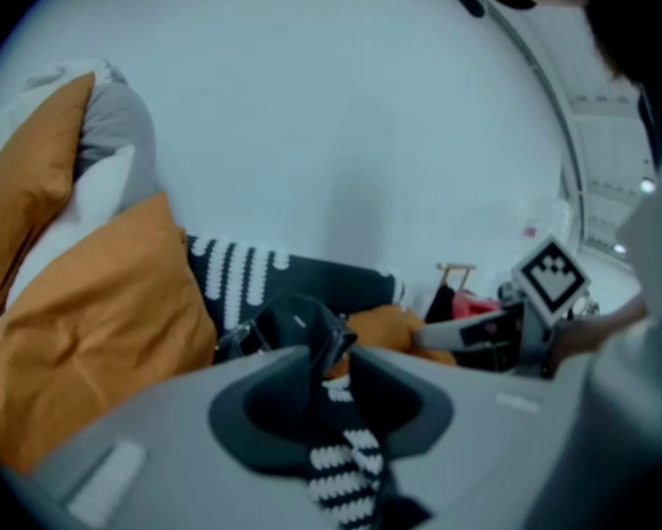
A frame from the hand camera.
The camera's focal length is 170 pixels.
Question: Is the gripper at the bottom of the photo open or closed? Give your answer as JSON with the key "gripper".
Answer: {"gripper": "open"}

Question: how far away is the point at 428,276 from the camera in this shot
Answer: Roughly 752 mm from the viewpoint.

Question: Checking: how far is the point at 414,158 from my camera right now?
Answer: Around 531 mm.

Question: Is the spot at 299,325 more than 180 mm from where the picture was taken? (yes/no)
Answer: yes

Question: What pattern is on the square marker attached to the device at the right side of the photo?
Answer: It has a black-and-white blocky, pixel-like pattern with a black border.

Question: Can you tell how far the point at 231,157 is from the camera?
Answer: The camera is 412 mm from the point at 231,157.

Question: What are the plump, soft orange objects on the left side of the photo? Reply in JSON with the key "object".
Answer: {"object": "pillows"}

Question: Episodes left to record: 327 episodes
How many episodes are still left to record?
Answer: 327 episodes

